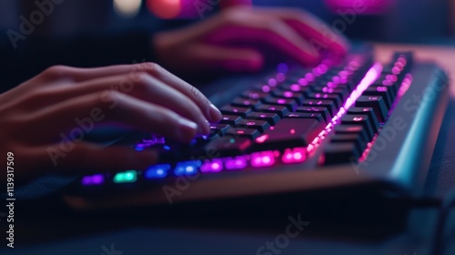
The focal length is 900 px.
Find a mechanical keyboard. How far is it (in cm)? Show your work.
Location: (293, 137)
Edges: (64, 195), (446, 99)
Apparent size = √((446 − 64)² + (195 − 99)²) = 394 px
Physical size ≈ 33.0 cm
Depth = focal length × physical size ÷ apparent size = 900 × 33.0 ÷ 394 = 75.4 cm
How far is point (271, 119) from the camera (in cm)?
80.4
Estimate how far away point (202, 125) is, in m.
0.776
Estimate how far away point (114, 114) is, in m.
0.746
